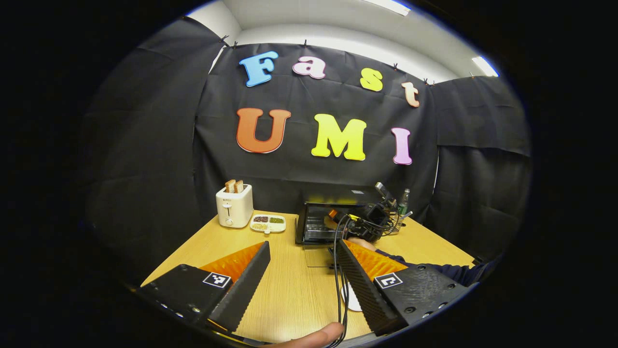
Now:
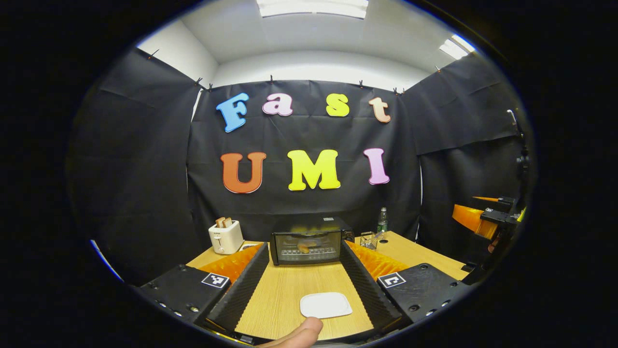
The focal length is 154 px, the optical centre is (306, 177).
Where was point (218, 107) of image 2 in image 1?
[242, 62]
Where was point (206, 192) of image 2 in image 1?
[214, 150]
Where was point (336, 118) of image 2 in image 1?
[368, 91]
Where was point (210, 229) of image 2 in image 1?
[218, 194]
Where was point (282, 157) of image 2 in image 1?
[308, 118]
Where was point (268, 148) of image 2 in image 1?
[294, 107]
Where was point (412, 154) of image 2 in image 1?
[433, 143]
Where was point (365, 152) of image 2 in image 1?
[393, 129]
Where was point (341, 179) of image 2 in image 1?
[366, 152]
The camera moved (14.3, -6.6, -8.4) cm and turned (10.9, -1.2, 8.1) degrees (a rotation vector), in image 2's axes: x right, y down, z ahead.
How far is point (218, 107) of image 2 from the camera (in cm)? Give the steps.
In image 1: (242, 62)
Lens distortion: too large to triangulate
Depth ≈ 93.1 cm
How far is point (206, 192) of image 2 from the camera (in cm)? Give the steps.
In image 1: (214, 150)
Lens distortion: too large to triangulate
Depth ≈ 83.5 cm
